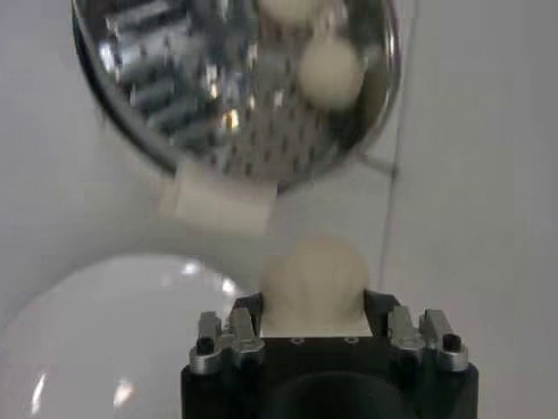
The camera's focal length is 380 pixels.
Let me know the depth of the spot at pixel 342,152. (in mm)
Looks like 382 mm.
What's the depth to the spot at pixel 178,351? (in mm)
Looks like 469 mm.
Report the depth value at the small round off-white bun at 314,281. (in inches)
About 8.7 in.
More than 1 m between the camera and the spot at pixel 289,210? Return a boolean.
False
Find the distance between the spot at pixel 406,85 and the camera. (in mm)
Around 663 mm.
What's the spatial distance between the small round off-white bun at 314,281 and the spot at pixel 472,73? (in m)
I get 0.485 m.
